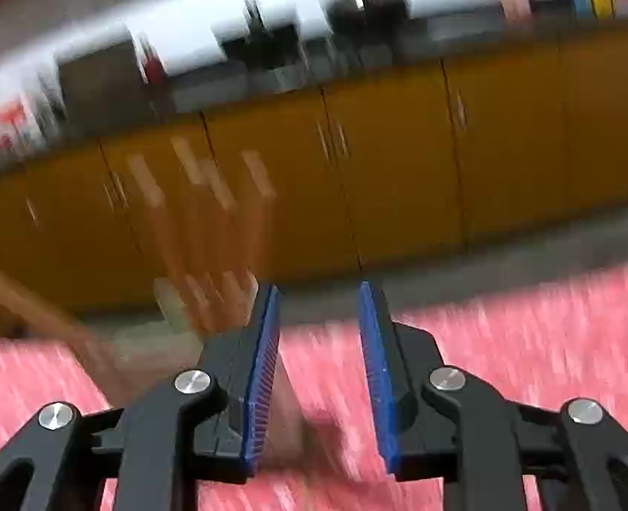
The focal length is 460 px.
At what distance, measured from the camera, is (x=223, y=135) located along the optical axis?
1.368 meters

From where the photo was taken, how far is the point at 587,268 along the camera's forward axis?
133.8cm

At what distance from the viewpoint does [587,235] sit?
1.479 m

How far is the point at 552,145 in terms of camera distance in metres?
1.360

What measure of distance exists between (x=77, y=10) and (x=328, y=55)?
48.66 inches

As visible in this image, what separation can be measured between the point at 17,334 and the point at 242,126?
1.412m

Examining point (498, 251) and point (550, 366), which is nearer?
point (550, 366)

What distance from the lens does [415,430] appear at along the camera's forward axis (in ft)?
0.249

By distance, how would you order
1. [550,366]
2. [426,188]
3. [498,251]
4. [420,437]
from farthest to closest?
[498,251], [426,188], [550,366], [420,437]

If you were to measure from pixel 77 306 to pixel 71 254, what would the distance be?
254mm

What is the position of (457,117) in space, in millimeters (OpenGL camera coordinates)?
(451, 419, -1327)

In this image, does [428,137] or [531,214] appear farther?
[531,214]

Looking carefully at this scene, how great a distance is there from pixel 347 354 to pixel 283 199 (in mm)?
1078

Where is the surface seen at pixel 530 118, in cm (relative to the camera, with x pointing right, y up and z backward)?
(70.7, 42.4, -131.7)

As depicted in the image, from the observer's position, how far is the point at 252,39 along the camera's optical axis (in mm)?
1387

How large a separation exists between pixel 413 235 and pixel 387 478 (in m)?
1.279

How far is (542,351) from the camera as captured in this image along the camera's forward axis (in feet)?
1.225

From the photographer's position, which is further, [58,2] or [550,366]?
[58,2]

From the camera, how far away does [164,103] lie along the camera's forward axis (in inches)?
57.73

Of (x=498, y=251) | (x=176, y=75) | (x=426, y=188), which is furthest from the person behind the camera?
(x=176, y=75)

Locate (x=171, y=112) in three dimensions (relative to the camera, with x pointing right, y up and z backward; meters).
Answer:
(-0.452, 0.438, -1.335)

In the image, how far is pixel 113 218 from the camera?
151.6 centimetres
